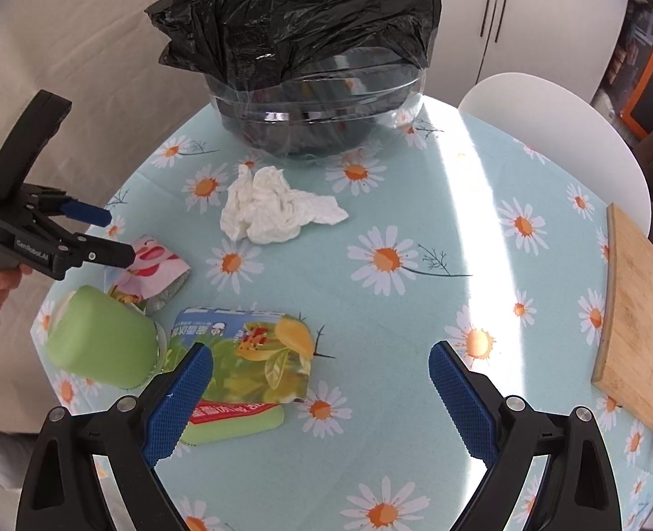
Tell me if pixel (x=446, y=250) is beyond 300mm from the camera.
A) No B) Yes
A
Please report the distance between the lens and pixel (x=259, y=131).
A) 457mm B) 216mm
B
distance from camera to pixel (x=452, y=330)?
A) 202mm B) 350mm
A
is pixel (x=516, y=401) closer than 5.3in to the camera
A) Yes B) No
A
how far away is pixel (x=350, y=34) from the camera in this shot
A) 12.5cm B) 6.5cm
A
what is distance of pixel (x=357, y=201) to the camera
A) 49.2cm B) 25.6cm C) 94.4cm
B
